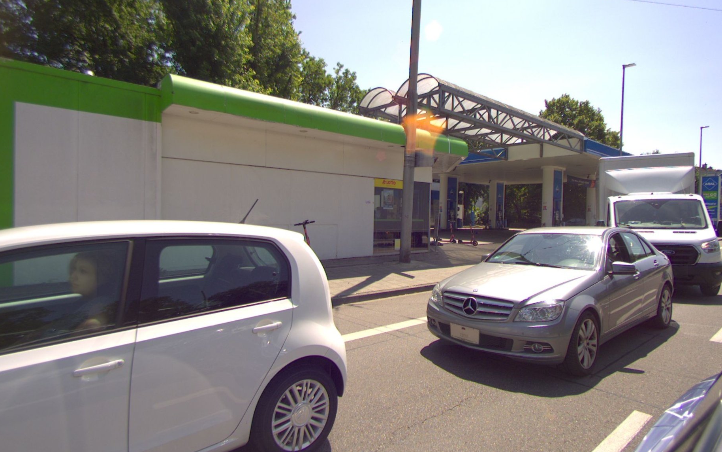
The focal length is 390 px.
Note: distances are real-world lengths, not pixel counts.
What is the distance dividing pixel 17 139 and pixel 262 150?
4.65 meters

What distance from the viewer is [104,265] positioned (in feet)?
6.99

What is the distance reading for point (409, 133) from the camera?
11.4 meters

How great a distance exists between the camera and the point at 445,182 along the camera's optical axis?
33.1 metres

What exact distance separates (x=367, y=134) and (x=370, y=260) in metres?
3.48

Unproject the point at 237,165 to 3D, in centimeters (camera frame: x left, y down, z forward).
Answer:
(300, -142, 950)

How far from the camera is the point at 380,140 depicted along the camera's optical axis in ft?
35.9

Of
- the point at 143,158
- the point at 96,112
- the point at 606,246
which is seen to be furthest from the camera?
the point at 143,158

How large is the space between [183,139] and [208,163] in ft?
2.35

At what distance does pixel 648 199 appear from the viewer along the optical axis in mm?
9239

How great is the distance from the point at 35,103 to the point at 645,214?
43.8 ft

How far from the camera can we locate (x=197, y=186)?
8929 mm

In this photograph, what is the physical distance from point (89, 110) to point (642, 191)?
12691mm

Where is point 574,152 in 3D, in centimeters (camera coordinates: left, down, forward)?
(-1164, -387, 2123)

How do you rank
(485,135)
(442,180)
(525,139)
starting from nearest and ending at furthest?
(525,139)
(485,135)
(442,180)

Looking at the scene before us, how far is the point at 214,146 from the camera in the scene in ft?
29.8

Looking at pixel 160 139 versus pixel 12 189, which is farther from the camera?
pixel 160 139

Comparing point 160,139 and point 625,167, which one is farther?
point 625,167

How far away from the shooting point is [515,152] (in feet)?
78.4

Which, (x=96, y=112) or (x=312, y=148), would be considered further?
(x=312, y=148)

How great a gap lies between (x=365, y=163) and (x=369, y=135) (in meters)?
1.53

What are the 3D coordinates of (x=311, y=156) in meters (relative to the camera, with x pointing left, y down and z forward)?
(1.35, -1.85, 10.77)

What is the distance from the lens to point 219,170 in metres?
9.22
